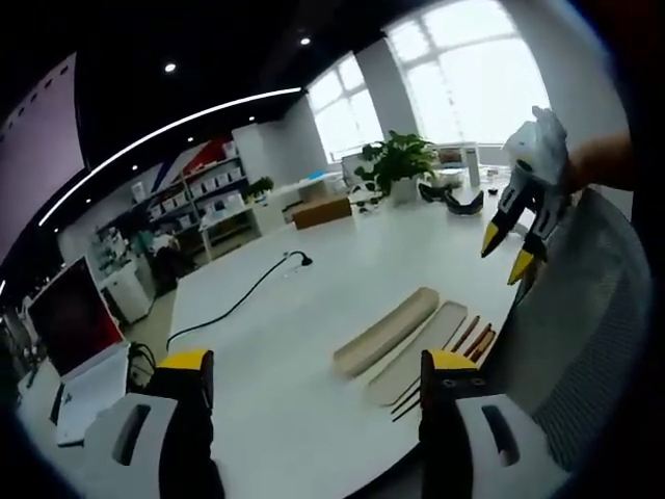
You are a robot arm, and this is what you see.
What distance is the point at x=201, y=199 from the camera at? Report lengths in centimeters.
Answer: Approximately 432 cm.
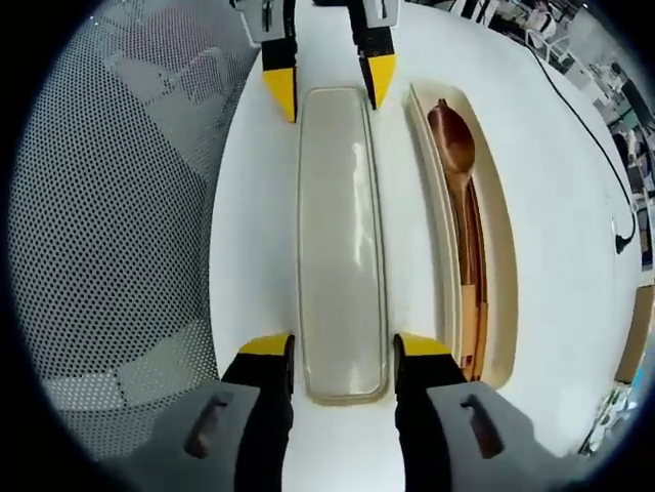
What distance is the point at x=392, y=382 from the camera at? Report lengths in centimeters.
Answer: Approximately 11 cm.
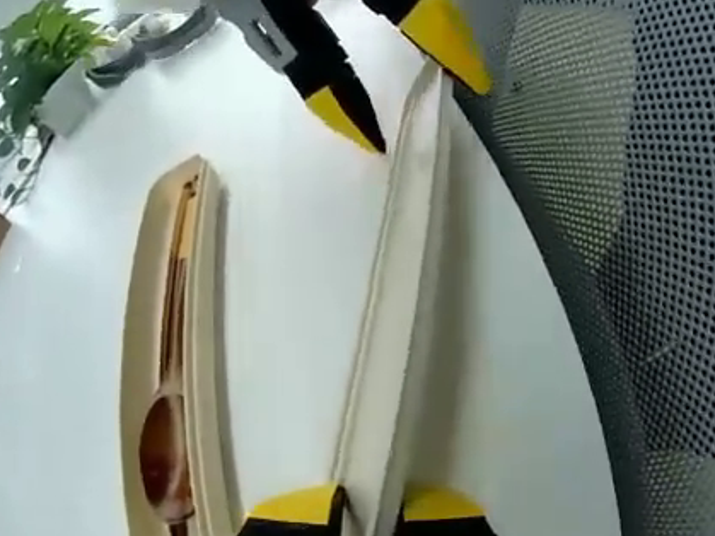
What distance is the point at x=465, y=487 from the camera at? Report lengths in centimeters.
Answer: Approximately 11 cm.
